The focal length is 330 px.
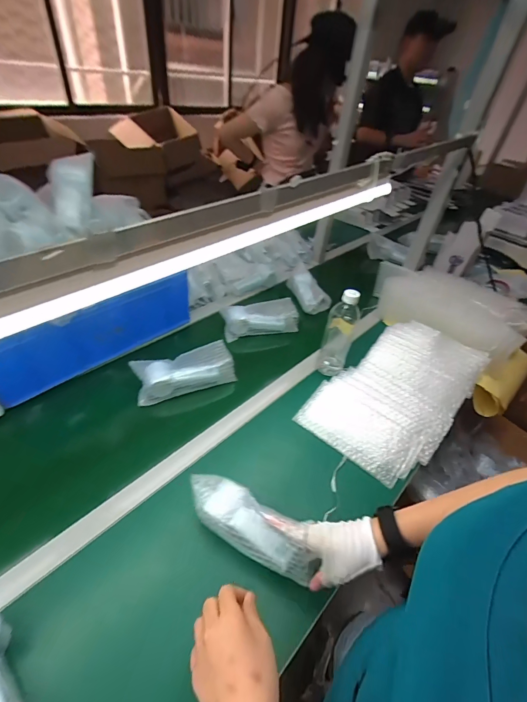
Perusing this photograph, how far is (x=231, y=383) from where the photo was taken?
773 mm

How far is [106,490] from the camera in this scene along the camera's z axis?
2.708 feet

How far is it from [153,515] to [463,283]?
96.5 cm

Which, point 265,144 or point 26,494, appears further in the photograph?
point 265,144

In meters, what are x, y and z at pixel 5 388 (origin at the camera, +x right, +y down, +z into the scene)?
(-0.504, 0.073, 0.638)

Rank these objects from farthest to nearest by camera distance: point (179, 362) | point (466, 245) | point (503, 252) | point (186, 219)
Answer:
1. point (503, 252)
2. point (466, 245)
3. point (179, 362)
4. point (186, 219)

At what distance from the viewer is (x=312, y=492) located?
58.7 cm

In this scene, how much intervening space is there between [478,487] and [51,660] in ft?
1.842

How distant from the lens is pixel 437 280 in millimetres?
946

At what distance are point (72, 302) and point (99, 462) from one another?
0.669 meters

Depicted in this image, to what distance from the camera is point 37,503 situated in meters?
0.741

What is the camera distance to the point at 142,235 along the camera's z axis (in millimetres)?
304

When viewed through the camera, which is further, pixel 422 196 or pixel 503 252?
pixel 422 196

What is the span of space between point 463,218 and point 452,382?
1.671 metres

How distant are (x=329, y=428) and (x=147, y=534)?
0.378 meters

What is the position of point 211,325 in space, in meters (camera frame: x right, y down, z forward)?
(-0.144, -0.070, 0.915)

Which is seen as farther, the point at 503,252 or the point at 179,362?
the point at 503,252

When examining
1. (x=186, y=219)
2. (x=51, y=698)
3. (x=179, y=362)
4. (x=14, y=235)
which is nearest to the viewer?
(x=186, y=219)

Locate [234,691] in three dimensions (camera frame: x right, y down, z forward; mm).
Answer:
(-23, 277, 266)

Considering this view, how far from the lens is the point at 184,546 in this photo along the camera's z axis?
0.526 meters

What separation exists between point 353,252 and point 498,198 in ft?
4.154

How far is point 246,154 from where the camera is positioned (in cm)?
141.6

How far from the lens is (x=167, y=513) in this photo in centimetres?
55.2
